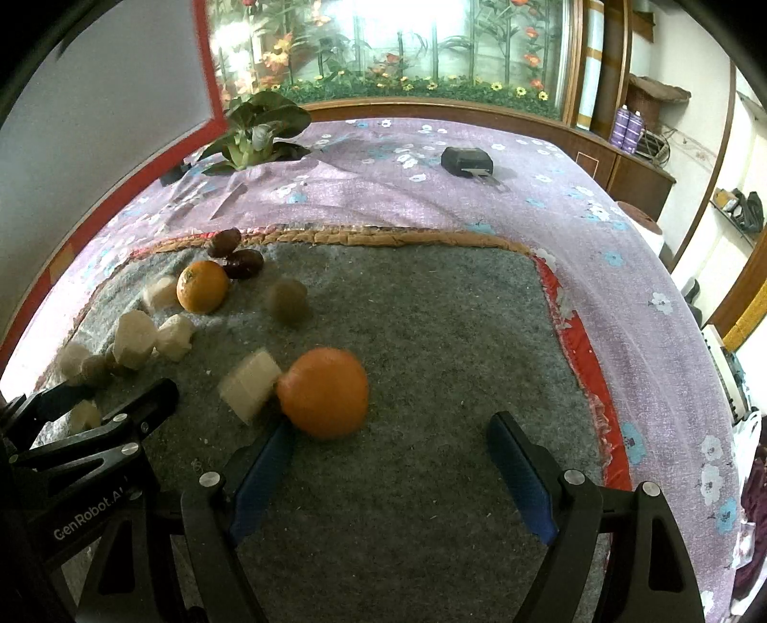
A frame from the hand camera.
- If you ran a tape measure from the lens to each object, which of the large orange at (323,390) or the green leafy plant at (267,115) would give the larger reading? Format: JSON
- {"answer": "the green leafy plant"}
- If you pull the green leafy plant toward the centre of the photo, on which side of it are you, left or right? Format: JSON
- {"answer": "right"}
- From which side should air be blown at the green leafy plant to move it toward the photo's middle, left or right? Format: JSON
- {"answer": "left"}
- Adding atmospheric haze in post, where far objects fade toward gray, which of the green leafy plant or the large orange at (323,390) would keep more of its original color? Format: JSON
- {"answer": "the large orange"}
